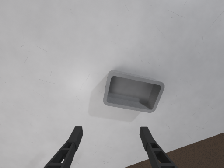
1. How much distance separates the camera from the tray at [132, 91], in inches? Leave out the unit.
8.0
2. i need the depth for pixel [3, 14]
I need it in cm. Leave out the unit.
15.5
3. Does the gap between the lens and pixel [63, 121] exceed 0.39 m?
nope
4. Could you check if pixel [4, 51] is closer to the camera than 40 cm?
yep
